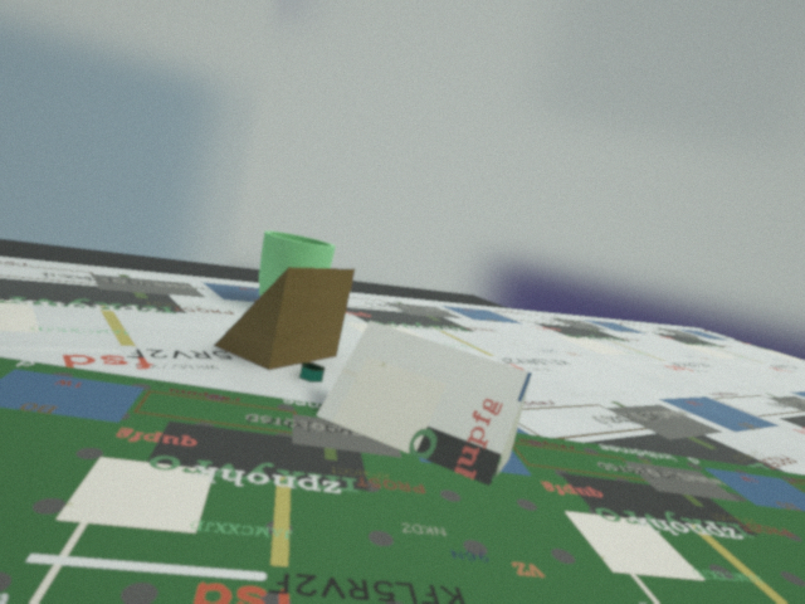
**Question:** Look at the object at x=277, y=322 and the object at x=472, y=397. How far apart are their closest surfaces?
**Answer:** about 5 cm

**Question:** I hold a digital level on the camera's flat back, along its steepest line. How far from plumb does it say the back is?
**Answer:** about 9 deg

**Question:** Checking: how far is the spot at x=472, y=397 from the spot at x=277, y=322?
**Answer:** about 11 cm

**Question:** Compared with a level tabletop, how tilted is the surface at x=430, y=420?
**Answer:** about 50 deg

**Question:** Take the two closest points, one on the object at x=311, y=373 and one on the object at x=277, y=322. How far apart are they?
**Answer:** about 1 cm

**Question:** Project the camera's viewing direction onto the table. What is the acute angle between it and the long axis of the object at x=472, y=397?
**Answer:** about 68 deg

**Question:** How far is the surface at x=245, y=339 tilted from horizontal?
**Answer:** about 90 deg

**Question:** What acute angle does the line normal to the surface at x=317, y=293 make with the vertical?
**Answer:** about 90 deg

